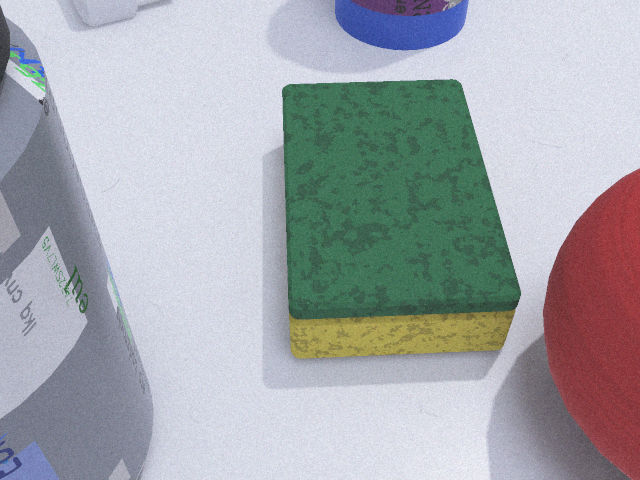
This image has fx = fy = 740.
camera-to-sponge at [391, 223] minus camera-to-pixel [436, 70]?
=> -8.4 centimeters
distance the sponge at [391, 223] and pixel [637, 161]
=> 10.3 centimeters
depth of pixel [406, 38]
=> 28.2 centimeters
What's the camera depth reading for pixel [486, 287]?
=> 18.0 centimeters
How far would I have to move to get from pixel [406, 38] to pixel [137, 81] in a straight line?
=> 10.2 centimeters
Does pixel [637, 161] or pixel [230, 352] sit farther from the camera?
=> Pixel [637, 161]
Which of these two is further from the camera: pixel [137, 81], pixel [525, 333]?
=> Pixel [137, 81]
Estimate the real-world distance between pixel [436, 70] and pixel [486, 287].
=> 12.3 centimeters
